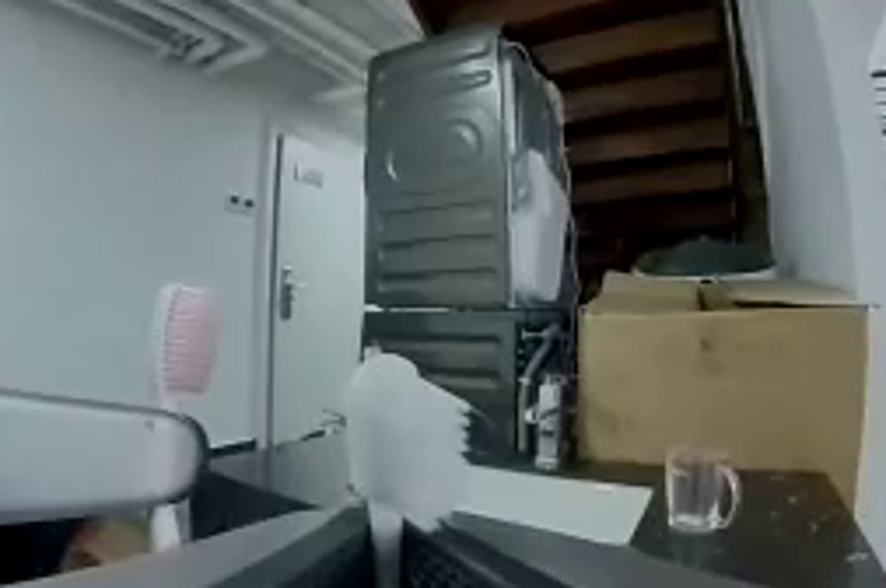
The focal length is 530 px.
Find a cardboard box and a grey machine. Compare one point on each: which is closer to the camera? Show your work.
Cardboard box: at (754, 372), depth ≈ 81.7 cm
Grey machine: at (474, 278), depth ≈ 144.2 cm
Comparison: 81.7 < 144.2
Answer: cardboard box
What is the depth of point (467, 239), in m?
1.470
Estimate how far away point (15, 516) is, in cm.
9.3
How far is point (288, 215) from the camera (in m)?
3.420
